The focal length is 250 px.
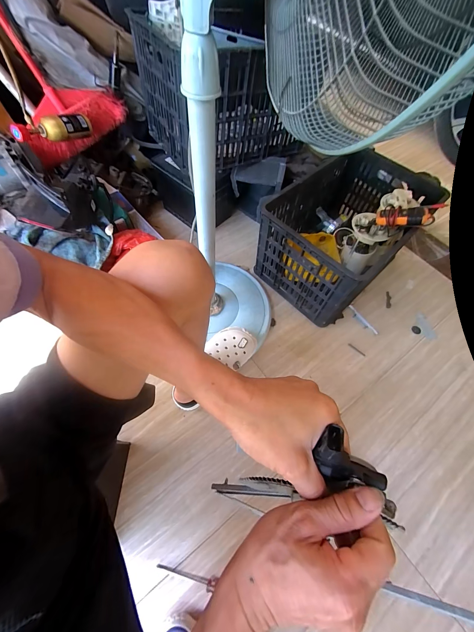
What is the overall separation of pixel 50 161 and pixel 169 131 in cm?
40.6

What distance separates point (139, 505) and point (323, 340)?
2.095 ft

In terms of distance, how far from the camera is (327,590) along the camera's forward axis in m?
0.165

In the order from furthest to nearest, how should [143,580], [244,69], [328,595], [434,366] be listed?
1. [434,366]
2. [244,69]
3. [143,580]
4. [328,595]

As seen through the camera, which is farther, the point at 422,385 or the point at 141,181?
the point at 141,181

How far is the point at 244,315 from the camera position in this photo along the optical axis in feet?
2.493

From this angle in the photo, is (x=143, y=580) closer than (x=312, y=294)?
Yes

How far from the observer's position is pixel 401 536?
56.6 centimetres

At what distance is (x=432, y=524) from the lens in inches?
22.43

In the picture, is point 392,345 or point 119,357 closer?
point 119,357

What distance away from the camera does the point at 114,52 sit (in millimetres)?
815

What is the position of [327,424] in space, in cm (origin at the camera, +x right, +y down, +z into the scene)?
(7.5, 9.0, 20.9)

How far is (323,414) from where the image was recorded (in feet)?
0.686

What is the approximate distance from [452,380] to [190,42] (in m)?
0.945

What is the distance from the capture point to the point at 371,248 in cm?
77.1

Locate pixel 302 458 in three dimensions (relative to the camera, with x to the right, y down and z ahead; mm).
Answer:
(52, 113, 200)

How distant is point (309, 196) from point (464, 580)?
40.16 inches

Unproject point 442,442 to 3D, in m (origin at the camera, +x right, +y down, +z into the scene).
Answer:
(0.533, 0.327, 0.654)

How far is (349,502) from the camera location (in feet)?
0.650

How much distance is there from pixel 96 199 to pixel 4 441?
625 millimetres

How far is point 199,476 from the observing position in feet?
1.992

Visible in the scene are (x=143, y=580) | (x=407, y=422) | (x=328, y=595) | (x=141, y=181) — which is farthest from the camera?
(x=141, y=181)

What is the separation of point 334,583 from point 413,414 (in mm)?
676
